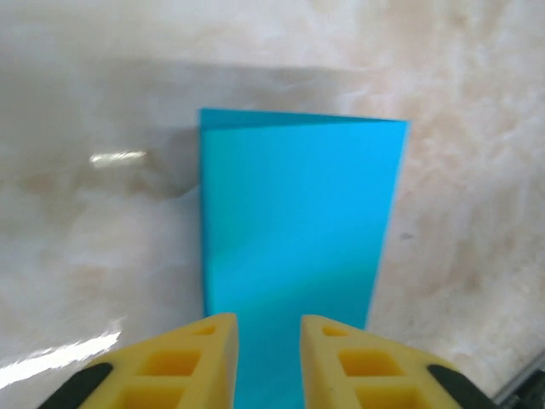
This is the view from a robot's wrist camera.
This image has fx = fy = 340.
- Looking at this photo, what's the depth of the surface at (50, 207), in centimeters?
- 11.4 centimeters from the camera.
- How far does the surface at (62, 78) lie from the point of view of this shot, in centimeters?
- It's 11.0 centimeters away.
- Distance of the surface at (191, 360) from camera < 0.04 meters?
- no
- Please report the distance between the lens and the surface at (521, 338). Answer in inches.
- Estimated at 15.1 inches.
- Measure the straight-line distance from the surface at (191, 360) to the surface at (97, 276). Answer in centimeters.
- Roughly 7.4 centimeters.
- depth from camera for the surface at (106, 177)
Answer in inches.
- 4.8 inches, roughly.
